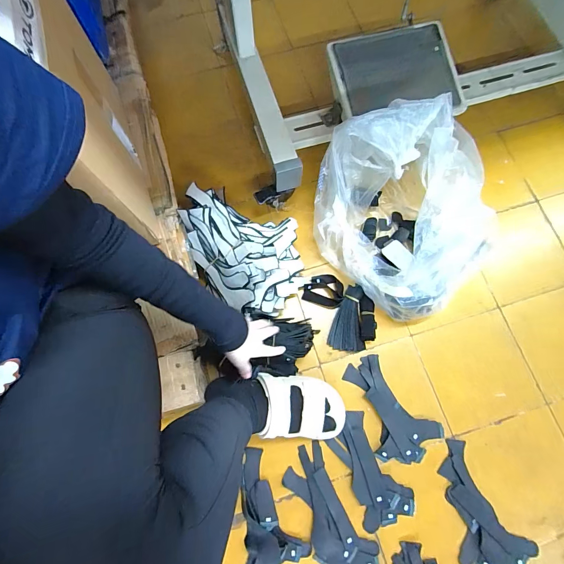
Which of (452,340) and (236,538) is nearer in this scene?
(236,538)

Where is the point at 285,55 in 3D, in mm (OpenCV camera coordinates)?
(9, -589, 842)

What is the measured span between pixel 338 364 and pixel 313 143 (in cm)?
47.5

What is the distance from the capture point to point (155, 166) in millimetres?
637

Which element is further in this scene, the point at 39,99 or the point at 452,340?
the point at 452,340

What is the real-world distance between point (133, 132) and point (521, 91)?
2.801 ft

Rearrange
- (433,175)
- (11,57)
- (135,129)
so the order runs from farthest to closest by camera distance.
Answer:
(135,129) → (433,175) → (11,57)

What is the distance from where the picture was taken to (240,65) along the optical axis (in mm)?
663

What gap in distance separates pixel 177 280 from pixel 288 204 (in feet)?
1.333

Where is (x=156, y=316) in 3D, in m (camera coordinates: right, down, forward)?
(-0.216, 0.060, 0.557)

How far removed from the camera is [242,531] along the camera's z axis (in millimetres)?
582

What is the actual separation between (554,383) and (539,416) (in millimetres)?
75

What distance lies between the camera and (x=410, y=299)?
23.46 inches

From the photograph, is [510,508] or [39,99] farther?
[510,508]

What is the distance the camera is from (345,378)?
2.113 ft

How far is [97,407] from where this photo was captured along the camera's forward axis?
0.258m

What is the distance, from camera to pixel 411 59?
0.676m

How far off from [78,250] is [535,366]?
31.72 inches

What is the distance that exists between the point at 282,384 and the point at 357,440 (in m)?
0.183

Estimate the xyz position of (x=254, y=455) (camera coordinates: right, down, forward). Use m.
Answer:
(-0.051, 0.323, 0.602)

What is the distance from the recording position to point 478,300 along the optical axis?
67.6cm

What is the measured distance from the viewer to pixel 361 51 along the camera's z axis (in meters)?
0.680

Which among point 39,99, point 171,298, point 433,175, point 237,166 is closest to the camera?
point 39,99
